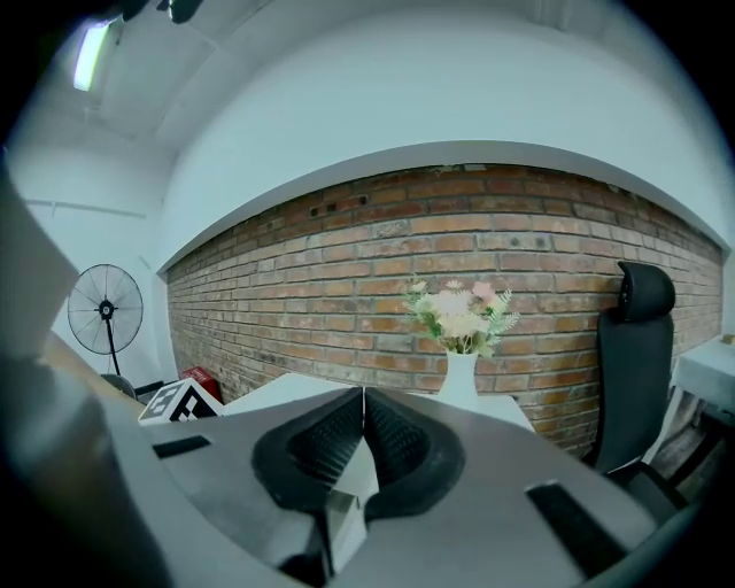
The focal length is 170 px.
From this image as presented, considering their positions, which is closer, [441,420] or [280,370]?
[441,420]

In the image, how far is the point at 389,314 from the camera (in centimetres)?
50.6

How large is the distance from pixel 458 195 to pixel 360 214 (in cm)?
30.5

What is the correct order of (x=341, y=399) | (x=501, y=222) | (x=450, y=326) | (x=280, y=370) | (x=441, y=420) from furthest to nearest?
(x=280, y=370)
(x=501, y=222)
(x=450, y=326)
(x=341, y=399)
(x=441, y=420)

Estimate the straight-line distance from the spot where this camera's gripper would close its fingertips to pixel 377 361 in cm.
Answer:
44.0

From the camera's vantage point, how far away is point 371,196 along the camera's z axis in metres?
0.507

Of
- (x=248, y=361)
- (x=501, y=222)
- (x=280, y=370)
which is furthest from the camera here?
(x=248, y=361)

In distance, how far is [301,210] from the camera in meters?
0.599

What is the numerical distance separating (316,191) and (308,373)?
27.28 inches

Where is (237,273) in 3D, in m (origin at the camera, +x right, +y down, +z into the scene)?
(-0.656, -0.134, 0.751)

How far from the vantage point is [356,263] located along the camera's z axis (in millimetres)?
534

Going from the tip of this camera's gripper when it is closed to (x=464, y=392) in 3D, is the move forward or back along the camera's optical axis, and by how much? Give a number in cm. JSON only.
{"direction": "forward", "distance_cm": 16.4}

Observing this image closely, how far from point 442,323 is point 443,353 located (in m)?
0.229

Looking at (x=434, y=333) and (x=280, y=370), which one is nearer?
(x=434, y=333)

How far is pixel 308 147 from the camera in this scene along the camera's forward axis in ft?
1.377

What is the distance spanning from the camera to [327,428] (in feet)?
0.233

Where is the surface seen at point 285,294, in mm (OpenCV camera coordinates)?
(-318, -23, 637)

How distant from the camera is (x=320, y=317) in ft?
1.921

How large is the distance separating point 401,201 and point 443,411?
21.32 inches

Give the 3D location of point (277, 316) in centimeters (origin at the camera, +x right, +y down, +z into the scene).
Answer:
(-36.5, 6.5, 65.7)

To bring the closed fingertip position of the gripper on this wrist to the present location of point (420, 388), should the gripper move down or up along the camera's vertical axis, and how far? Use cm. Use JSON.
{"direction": "down", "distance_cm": 21.5}

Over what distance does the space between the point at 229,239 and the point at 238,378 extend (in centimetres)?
77.9

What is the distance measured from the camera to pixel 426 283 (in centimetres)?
46.8

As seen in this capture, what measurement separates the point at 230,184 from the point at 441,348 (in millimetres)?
1055

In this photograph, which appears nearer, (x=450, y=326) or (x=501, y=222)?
(x=450, y=326)

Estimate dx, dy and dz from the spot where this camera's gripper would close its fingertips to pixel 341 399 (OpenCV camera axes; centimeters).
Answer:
(-0.7, 0.3, -1.6)

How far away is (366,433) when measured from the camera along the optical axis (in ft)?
0.318
